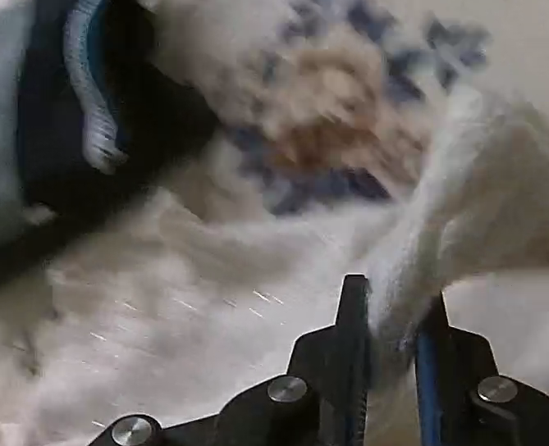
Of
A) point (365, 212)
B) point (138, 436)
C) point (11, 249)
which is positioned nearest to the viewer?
point (138, 436)

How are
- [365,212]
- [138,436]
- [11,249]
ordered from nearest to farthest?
[138,436]
[365,212]
[11,249]

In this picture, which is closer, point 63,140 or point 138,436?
point 138,436

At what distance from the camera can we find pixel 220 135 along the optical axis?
1.149 ft

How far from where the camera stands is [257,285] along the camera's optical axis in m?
0.300

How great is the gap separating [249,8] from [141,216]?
178 millimetres

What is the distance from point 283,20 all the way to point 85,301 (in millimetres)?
257

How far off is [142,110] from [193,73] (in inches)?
2.22

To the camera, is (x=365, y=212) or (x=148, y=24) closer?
(x=365, y=212)

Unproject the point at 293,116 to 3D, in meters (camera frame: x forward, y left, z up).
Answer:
(0.326, -0.012, 0.070)

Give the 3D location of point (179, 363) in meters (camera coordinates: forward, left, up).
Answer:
(0.305, 0.062, -0.088)

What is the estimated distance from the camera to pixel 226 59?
0.365 m

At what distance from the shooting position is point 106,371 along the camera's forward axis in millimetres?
327

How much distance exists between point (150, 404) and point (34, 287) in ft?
0.554

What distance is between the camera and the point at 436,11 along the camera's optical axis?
292 mm

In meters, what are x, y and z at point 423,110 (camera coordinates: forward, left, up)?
(0.283, -0.087, 0.067)

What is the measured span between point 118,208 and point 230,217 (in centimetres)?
10.1

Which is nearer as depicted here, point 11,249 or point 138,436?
point 138,436

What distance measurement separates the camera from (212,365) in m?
0.295

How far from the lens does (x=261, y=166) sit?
0.328 meters

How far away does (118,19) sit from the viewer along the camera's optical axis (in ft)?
1.153

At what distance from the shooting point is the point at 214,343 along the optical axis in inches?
11.81

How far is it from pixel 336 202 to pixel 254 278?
0.220 feet
